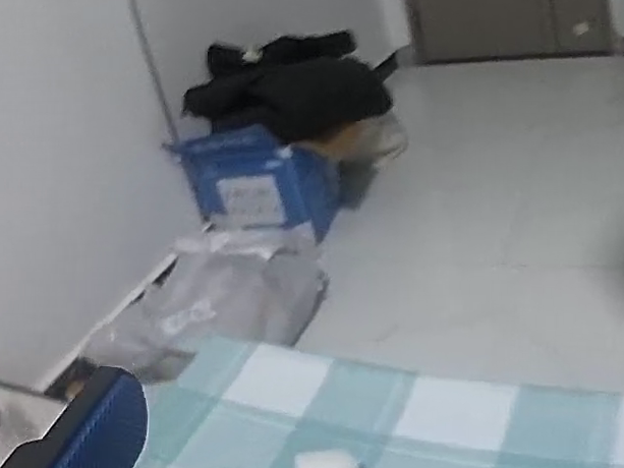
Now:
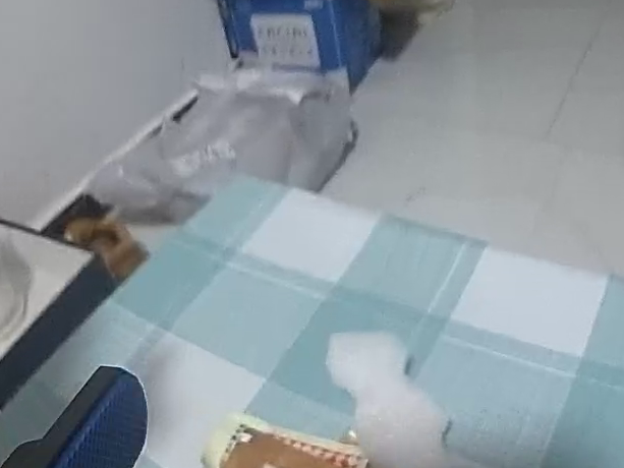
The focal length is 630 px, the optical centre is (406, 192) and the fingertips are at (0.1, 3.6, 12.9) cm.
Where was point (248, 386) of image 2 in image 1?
out of view
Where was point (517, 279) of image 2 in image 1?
[446, 398]
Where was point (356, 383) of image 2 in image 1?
out of view
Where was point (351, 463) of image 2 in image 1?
out of view
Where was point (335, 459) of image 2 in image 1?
out of view
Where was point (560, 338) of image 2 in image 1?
[481, 439]
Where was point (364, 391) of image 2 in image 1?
out of view
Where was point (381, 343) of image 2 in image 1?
[336, 457]
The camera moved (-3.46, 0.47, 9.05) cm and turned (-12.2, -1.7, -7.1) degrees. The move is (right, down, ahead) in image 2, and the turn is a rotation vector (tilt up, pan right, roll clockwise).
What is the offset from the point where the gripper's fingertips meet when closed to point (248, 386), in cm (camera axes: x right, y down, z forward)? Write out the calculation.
Same point in image 1: out of view, so can't triangulate
Estimated depth ≈ 31.1 cm
Right of the camera ≈ -8.2 cm
Down from the camera ≈ 10.1 cm
Offset = (right, down, depth) - fingertips = (-8.2, 10.1, 31.1) - (0.1, 3.6, 12.9) = (-8.3, 6.5, 18.2) cm
Between the fingers? no
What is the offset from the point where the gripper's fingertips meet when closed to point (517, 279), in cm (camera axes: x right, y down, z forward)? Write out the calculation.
Same point in image 1: (446, 398)
Lens distortion: small
With the camera's turn undone = (446, 398) rotated by (12.2, 1.7, 7.1) degrees = (446, 262)
Disparity in x = 446 - 517 = -71 px
Pixels from centre = 446 - 406 = 40 px
Depth = (focal length · move right - pixels from centre · move ahead) / disparity = (630 · (-3.46) - 40 · 9.05) / (-71) = (-2179.8 - 362) / (-71) = -2541.8 / (-71) = 35.8 cm
Right of the camera = (x - centre x) · depth / focal length = (517 - 406) · 35.8 / 630 = 6.3 cm
Down from the camera = (y - centre y) · depth / focal length = (279 - 192) · 35.8 / 630 = 4.9 cm
Offset = (right, down, depth) - fingertips = (6.3, 4.9, 35.8) - (0.1, 3.6, 12.9) = (6.2, 1.3, 22.9) cm
Between the fingers? no
